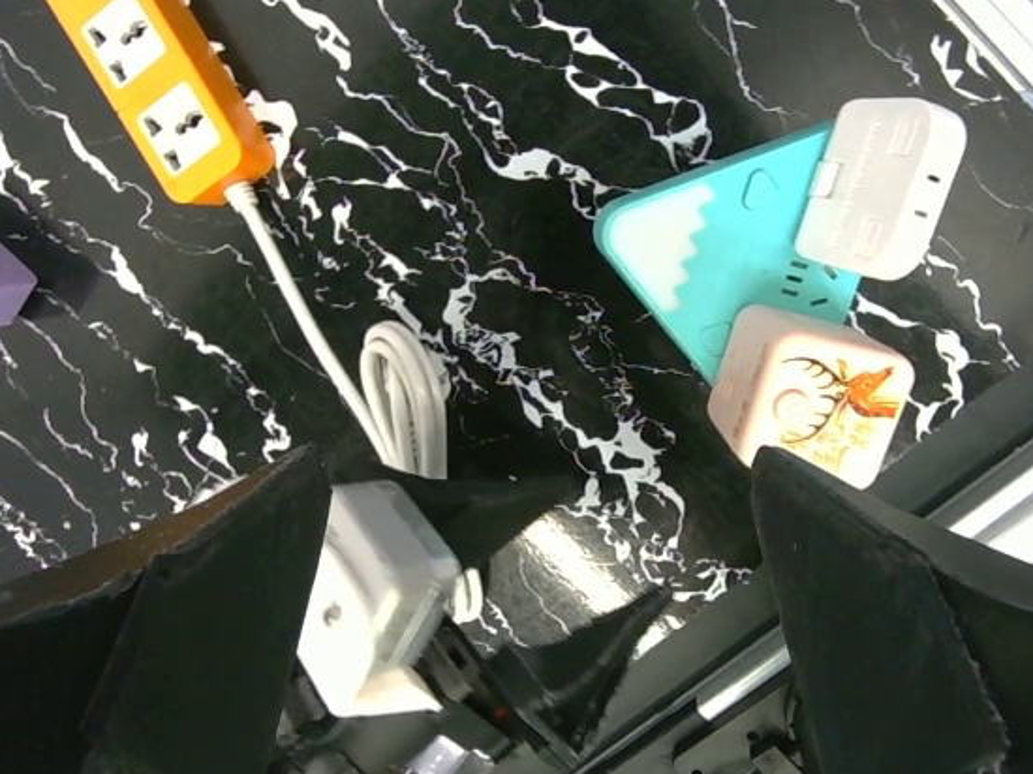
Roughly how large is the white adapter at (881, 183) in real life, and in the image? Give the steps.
True size: about 6.4 cm
Opposite edges: (850, 270), (913, 99)
Size in the image = sqrt((913 - 850)^2 + (270 - 99)^2) = 182 px
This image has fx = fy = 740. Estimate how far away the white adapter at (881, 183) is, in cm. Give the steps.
Distance = focal length * true size / size in the image = 740 * 6.4 / 182 = 26.0 cm
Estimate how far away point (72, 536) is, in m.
0.459
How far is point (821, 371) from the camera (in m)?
0.271
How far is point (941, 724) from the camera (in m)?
0.077
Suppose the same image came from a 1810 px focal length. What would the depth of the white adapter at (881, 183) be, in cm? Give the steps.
Distance = focal length * true size / size in the image = 1810 * 6.4 / 182 = 63.6 cm
